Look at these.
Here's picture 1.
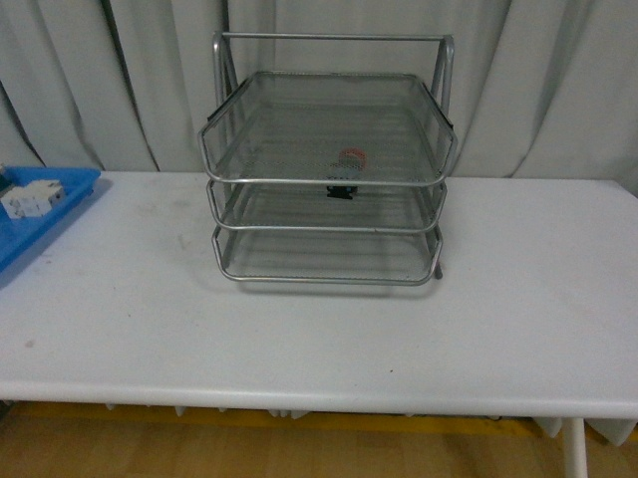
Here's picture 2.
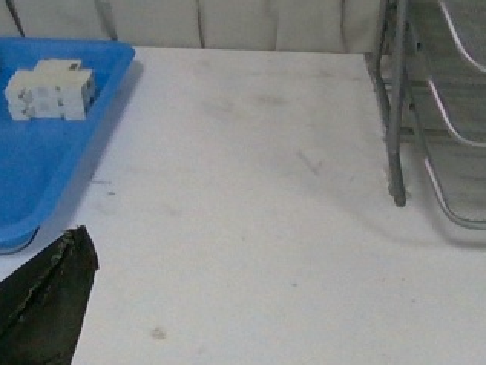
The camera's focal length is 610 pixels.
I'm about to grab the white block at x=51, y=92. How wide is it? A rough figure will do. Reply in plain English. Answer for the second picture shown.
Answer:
My estimate is 85mm.
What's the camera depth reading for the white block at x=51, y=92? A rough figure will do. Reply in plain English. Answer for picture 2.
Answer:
Roughly 595mm.
